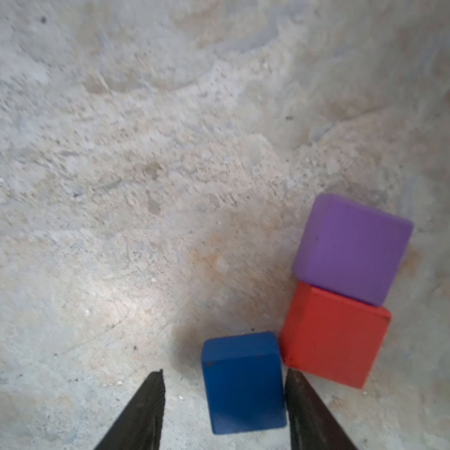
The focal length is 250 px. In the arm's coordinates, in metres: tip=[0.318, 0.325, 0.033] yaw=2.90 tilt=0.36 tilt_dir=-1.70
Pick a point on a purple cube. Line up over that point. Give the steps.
Purple cube: at (350, 249)
Where the gripper would land: (221, 387)
Error right in the picture ≈ 0.044 m
Error up in the picture ≈ 0.049 m
Picture right, in the arm's axes = (cos(yaw), sin(yaw)) = (cos(2.90), sin(2.90)) = (-0.971, 0.239)
Picture up, in the arm's axes = (-sin(yaw), cos(yaw)) = (-0.239, -0.971)
Move = error right × picture right + error up × picture up = 0.044 × (-0.971, 0.239) + 0.049 × (-0.239, -0.971) = (-0.054, -0.037) m
New position = tip + move = (0.318, 0.325) + (-0.054, -0.037) = (0.264, 0.288) m
Length of the move = √((-0.054)² + (-0.037)²) = 0.065 m
Lined up already (within 0.02 m)? 0.065 ≥ 0.02, so no
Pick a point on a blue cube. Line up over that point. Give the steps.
Blue cube: at (243, 383)
Where the gripper would land: (221, 387)
Error right in the picture ≈ 0.008 m
Error up in the picture ≈ 0.002 m
Picture right, in the arm's axes = (cos(yaw), sin(yaw)) = (cos(2.90), sin(2.90)) = (-0.971, 0.239)
Picture up, in the arm's axes = (-sin(yaw), cos(yaw)) = (-0.239, -0.971)
Move = error right × picture right + error up × picture up = 0.008 × (-0.971, 0.239) + 0.002 × (-0.239, -0.971) = (-0.008, 0.000) m
New position = tip + move = (0.318, 0.325) + (-0.008, 0.000) = (0.310, 0.325) m
Length of the move = √((-0.008)² + 0.000²) = 0.008 m
Lined up already (within 0.02 m)? 0.008 < 0.02, so yes
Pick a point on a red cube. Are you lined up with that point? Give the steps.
Red cube: at (335, 336)
Where the gripper would land: (221, 387)
Error right in the picture ≈ 0.041 m
Error up in the picture ≈ 0.019 m
Picture right, in the arm's axes = (cos(yaw), sin(yaw)) = (cos(2.90), sin(2.90)) = (-0.971, 0.239)
Picture up, in the arm's axes = (-sin(yaw), cos(yaw)) = (-0.239, -0.971)
Move = error right × picture right + error up × picture up = 0.041 × (-0.971, 0.239) + 0.019 × (-0.239, -0.971) = (-0.044, -0.009) m
New position = tip + move = (0.318, 0.325) + (-0.044, -0.009) = (0.274, 0.316) m
Length of the move = √((-0.044)² + (-0.009)²) = 0.045 m
Lined up (within 0.02 m)? 0.045 ≥ 0.02, so no
